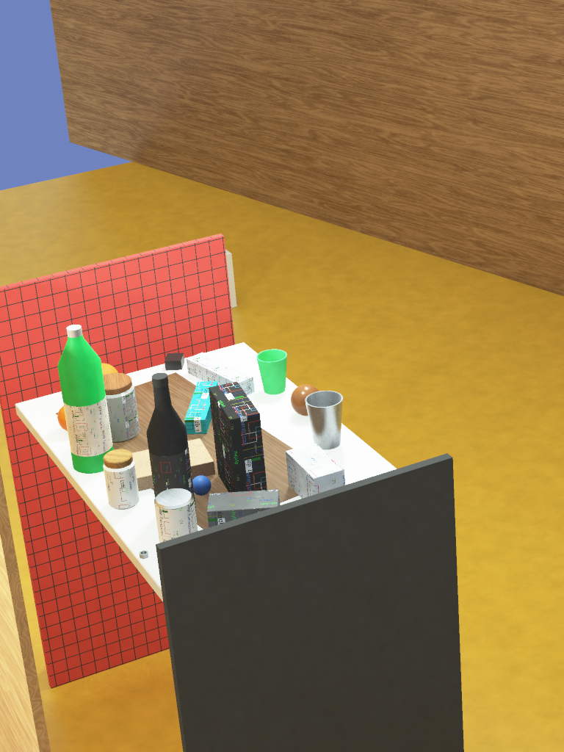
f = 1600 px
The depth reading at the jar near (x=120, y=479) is 312 centimetres.
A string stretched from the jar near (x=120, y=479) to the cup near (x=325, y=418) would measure 45 centimetres.
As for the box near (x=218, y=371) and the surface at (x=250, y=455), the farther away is the box near (x=218, y=371).
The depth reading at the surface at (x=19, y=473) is 380 centimetres.
